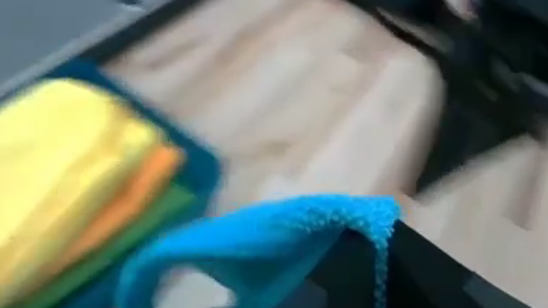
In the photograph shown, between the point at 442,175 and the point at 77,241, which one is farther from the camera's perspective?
the point at 77,241

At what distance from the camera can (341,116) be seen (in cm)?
53.0

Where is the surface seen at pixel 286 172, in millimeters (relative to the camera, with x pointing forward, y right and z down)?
(471, 14, 20)

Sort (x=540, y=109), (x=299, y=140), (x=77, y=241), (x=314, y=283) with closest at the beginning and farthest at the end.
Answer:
(x=314, y=283)
(x=540, y=109)
(x=77, y=241)
(x=299, y=140)

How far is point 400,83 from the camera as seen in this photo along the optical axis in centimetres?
58.0

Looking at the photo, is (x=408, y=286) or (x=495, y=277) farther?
(x=495, y=277)

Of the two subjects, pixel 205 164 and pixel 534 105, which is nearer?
pixel 534 105

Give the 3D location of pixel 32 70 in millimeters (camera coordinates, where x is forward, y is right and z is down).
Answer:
(497, -245, -85)

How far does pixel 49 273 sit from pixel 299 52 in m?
0.378

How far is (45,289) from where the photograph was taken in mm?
351

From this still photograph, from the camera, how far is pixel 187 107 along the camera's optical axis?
507mm

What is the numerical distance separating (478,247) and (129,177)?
34.2 cm

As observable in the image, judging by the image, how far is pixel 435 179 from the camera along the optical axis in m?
0.227

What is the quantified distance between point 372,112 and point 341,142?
6.6 cm

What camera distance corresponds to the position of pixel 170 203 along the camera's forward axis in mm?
411

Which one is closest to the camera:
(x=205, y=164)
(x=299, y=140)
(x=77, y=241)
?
(x=77, y=241)

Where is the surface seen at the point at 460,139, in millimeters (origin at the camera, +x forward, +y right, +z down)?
(220, 94, -7)

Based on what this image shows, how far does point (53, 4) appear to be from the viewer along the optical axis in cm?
182.4

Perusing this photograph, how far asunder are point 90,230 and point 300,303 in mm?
334

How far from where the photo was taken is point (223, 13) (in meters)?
0.612

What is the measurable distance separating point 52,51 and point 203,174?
1495mm

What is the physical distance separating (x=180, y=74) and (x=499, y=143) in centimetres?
39.8

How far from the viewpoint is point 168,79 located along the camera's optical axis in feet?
1.730
